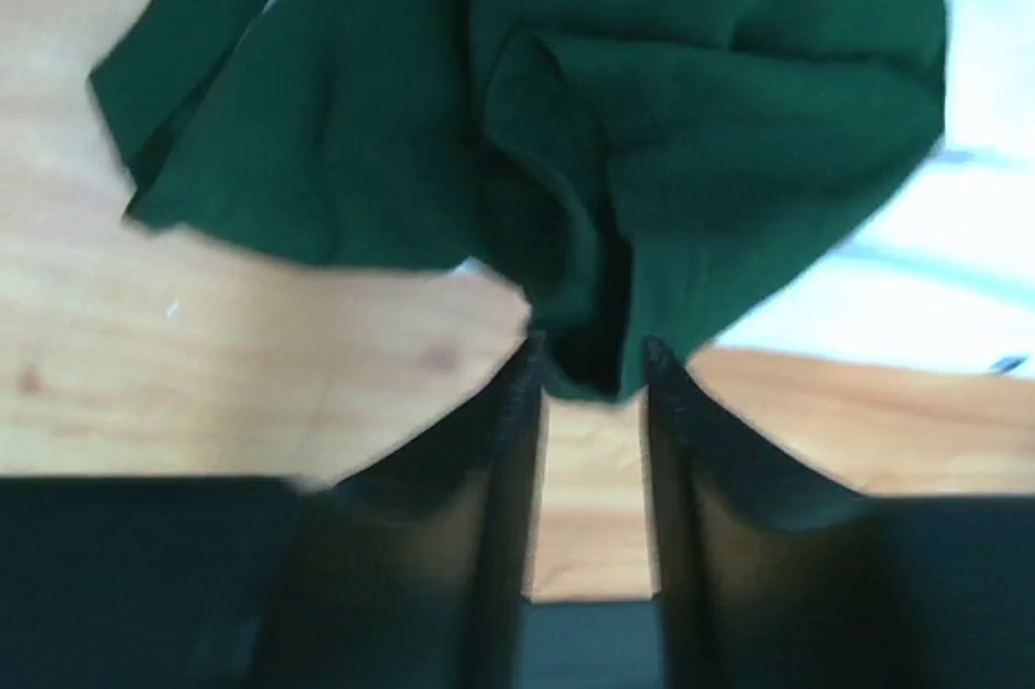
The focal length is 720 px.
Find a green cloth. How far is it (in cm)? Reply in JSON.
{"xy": [612, 55], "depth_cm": 24.2}
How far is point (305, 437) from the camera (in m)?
0.27
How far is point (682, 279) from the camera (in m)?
0.25
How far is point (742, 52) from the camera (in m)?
0.26
